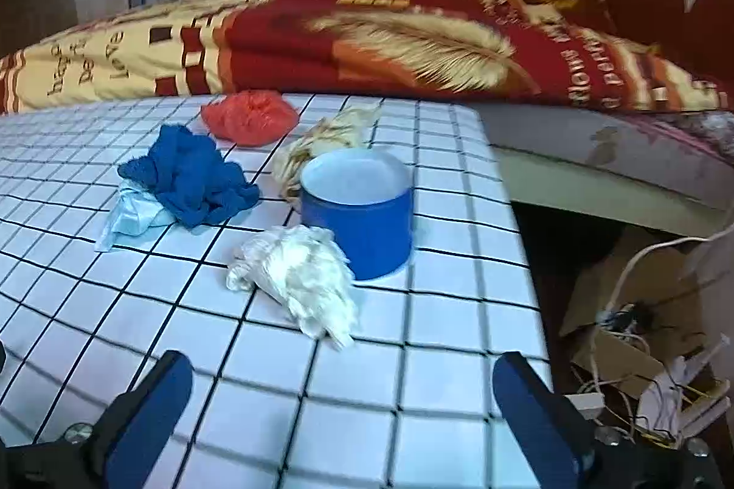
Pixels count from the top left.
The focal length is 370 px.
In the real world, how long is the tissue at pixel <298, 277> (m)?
0.072 m or so.
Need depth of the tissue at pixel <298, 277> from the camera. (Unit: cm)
Looks like 18.9 cm.
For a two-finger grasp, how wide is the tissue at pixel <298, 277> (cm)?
I'd say 4.5 cm.
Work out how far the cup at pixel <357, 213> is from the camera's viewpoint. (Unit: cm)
Depth: 20.1 cm.
